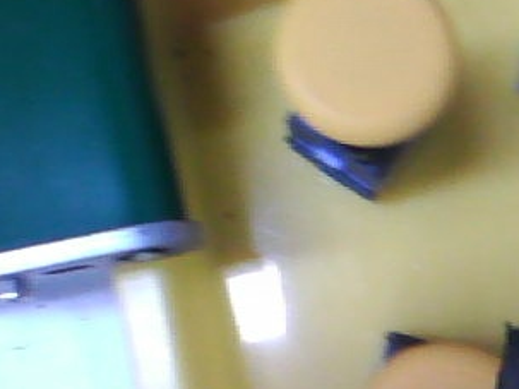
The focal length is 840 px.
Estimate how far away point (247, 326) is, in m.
0.247
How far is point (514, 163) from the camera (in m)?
0.242
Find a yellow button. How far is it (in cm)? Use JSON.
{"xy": [365, 48], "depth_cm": 17.5}
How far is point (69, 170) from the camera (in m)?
0.188
